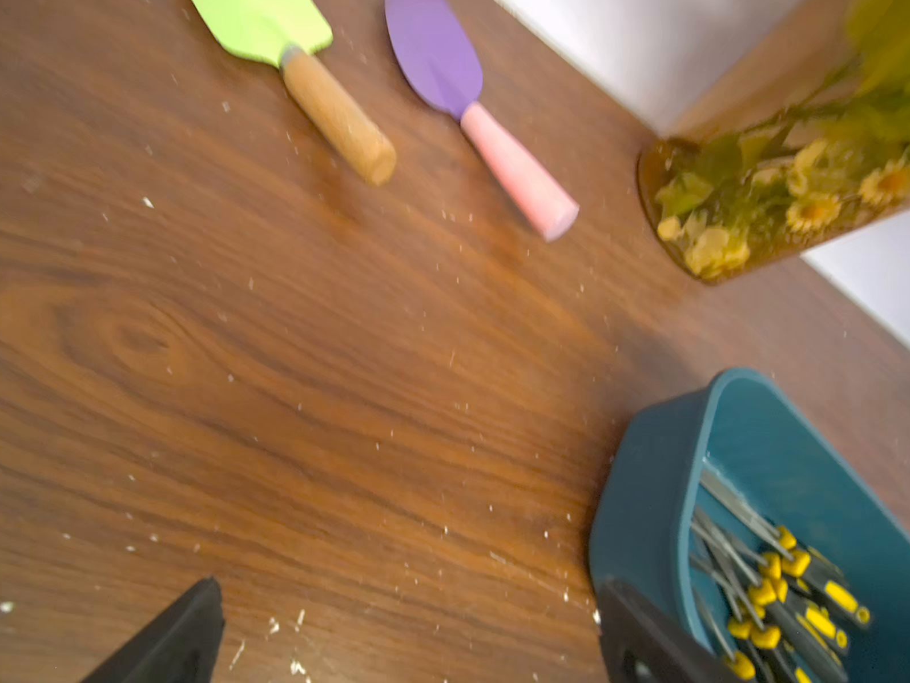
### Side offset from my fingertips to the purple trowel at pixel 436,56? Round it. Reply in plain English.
The arm's lateral step to align the jaws with the purple trowel at pixel 436,56 is 2 centimeters right.

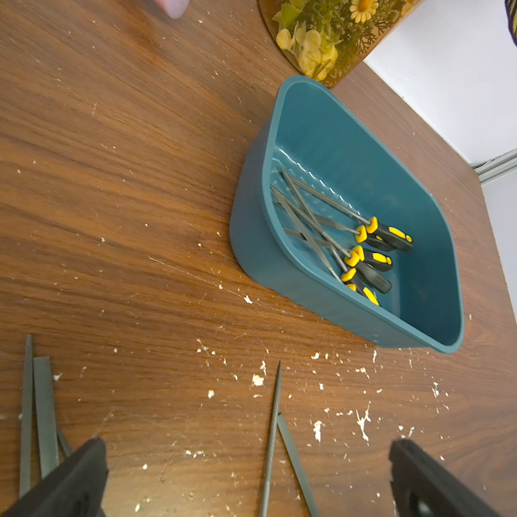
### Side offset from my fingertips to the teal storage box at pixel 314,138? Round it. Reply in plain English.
The arm's lateral step to align the jaws with the teal storage box at pixel 314,138 is 7 centimeters right.

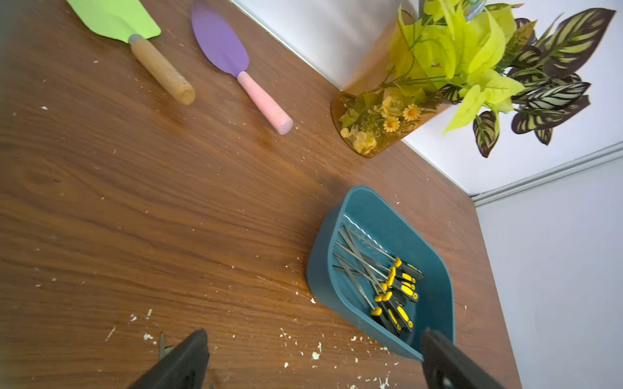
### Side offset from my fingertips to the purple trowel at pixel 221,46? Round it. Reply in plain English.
The arm's lateral step to align the jaws with the purple trowel at pixel 221,46 is 13 centimeters left.

